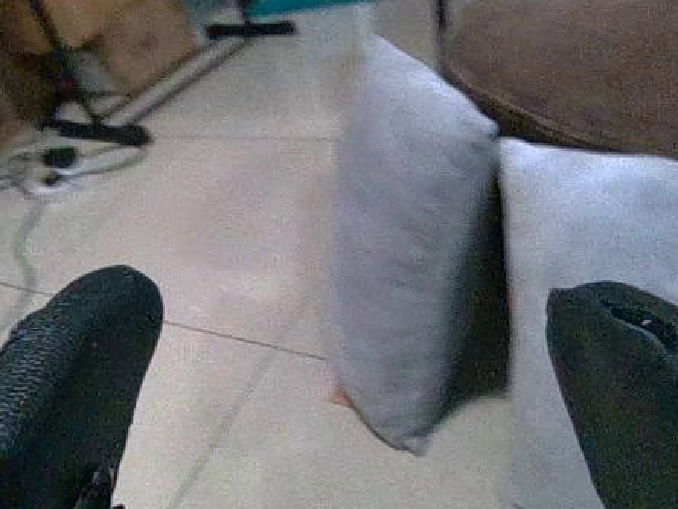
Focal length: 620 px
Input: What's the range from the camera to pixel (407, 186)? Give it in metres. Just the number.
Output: 0.554
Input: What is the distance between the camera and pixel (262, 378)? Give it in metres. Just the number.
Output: 0.851
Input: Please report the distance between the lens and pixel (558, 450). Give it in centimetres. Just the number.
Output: 46.9
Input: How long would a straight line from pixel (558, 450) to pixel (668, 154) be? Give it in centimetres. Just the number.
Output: 22.8
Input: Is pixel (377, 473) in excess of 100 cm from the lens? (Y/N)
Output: N
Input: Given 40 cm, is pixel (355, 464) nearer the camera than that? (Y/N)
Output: N
